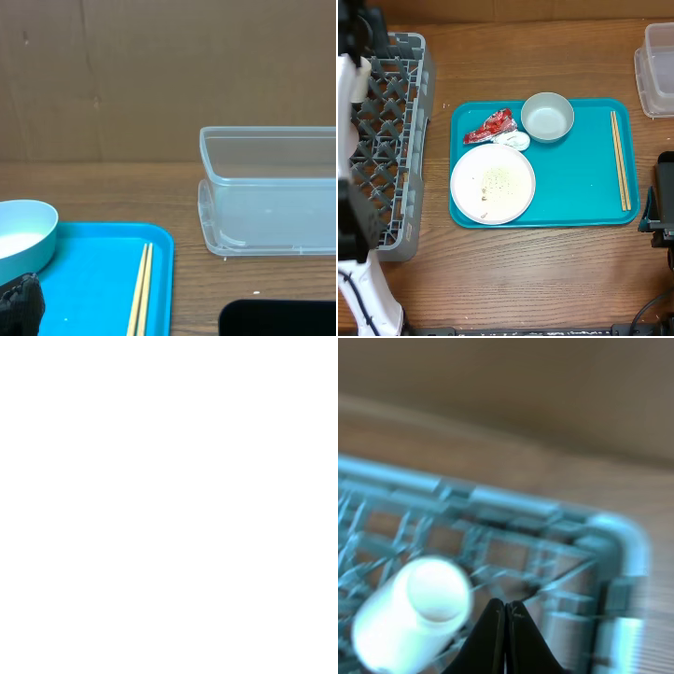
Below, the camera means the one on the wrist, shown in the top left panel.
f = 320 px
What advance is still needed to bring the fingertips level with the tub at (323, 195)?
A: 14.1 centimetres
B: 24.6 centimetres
B: 24.6 centimetres
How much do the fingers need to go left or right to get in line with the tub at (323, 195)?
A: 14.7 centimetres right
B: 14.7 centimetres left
A: 14.7 centimetres right
